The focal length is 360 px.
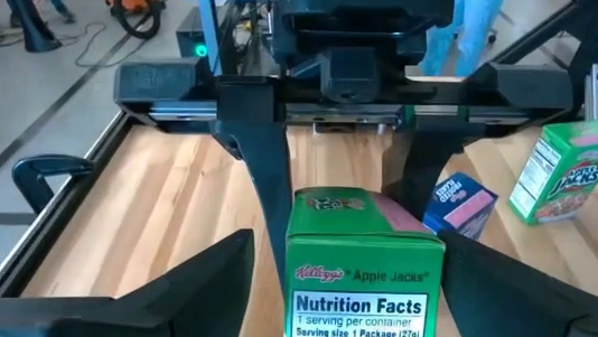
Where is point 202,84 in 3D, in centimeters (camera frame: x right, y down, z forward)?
(-3.7, -3.2, 14.2)

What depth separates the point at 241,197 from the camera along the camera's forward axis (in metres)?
0.487

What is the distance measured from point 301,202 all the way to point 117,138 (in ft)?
1.751

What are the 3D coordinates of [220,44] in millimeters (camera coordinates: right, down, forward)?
(-338, -534, 1605)

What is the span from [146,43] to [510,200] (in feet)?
10.827

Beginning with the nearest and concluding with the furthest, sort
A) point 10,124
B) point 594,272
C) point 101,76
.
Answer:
1. point 594,272
2. point 10,124
3. point 101,76

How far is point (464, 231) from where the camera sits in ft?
0.964

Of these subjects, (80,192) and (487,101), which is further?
(80,192)

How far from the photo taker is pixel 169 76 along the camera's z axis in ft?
0.458

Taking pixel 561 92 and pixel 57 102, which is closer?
pixel 561 92

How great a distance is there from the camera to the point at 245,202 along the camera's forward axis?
481 millimetres

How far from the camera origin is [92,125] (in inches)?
87.97

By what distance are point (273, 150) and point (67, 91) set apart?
2941mm

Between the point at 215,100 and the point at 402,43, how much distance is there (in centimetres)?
7.7

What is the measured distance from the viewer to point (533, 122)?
0.152 meters

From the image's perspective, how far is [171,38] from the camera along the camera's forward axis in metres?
3.187

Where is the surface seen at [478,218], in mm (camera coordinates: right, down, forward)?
(154, 43, 301)

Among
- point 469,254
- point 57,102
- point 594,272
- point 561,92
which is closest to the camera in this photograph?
point 469,254

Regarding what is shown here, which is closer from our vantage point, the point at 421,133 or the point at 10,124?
the point at 421,133

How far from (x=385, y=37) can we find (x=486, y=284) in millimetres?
94

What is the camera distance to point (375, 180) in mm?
506

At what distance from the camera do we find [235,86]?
0.481 feet
